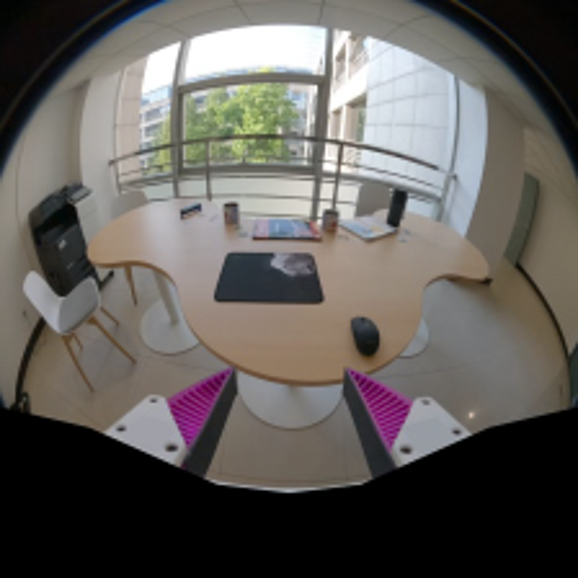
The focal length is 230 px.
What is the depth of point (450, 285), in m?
2.115
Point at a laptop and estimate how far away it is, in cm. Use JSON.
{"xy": [370, 228], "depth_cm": 100.5}
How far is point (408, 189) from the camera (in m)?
2.110
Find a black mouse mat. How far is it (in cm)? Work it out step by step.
Position in the image: (269, 277)
Edges: (220, 278), (318, 278)
Span in the image = 318 - 220 = 98 px
True span ~ 29.3 cm
Distance = focal length * true span / span in the image = 230 * 29.3 / 98 = 68.8 cm
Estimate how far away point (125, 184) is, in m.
2.002
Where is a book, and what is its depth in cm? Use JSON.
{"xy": [285, 228], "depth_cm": 93.5}
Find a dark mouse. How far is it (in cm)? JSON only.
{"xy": [365, 336], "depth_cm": 47.2}
